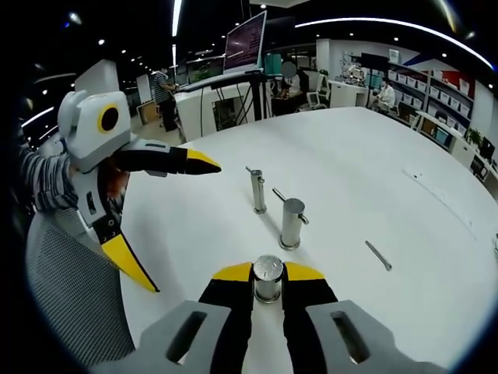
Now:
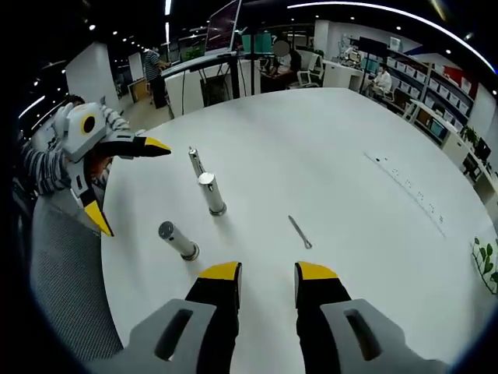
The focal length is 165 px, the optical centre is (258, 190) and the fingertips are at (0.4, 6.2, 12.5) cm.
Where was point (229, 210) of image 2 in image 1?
[303, 243]
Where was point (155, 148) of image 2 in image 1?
[200, 163]
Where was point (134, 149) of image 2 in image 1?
[169, 163]
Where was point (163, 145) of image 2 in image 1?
[211, 160]
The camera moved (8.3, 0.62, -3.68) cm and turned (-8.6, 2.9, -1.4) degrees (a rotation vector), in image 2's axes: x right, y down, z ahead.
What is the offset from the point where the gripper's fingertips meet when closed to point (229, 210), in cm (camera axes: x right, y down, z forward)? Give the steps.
In image 1: (303, 243)
Lens distortion: small
With the camera's turn undone = (303, 243) rotated by (8.6, -2.9, 1.4) degrees = (292, 217)
Disparity in x = 292 - 229 = 63 px
Pixels from centre = 292 - 258 = 34 px
Depth = (focal length · move right - pixels from centre · move ahead) / disparity = (165 · 8.3 - 34 · (-3.68)) / 63 = (1369.5 - (-125.12)) / 63 = 1494.62 / 63 = 23.7 cm
Right of the camera = (x - centre x) · depth / focal length = (229 - 258) · 23.7 / 165 = -4.2 cm
Down from the camera = (y - centre y) · depth / focal length = (210 - 190) · 23.7 / 165 = 2.9 cm
From the fingertips = (right, down, depth) - fingertips = (-4.2, 2.9, 23.7) - (0.4, 6.2, 12.5) = (-4.6, -3.3, 11.2) cm
Between the fingers? no
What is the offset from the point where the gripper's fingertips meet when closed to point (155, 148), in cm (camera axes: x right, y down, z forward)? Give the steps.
In image 1: (200, 163)
Lens distortion: too large to triangulate
Depth ≈ 21.5 cm
Right of the camera ≈ -16.2 cm
Down from the camera ≈ -6.6 cm
From the fingertips = (right, down, depth) - fingertips = (-16.2, -6.6, 21.5) - (0.4, 6.2, 12.5) = (-16.6, -12.8, 9.0) cm
Between the fingers? no
